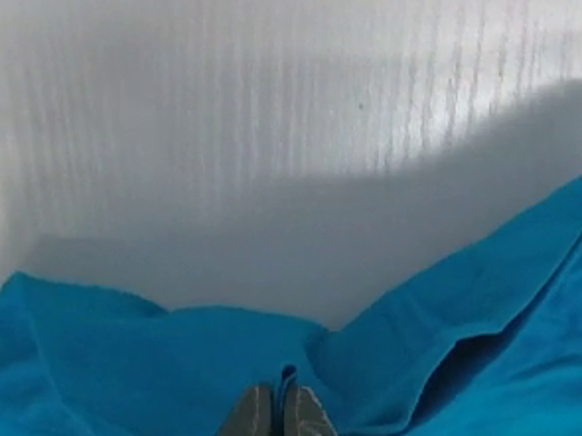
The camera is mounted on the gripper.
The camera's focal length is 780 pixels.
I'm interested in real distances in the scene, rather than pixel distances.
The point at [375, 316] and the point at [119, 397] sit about 8.3 cm from each other.
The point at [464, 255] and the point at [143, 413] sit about 10.9 cm from each other.
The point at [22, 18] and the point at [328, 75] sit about 8.5 cm from each other.
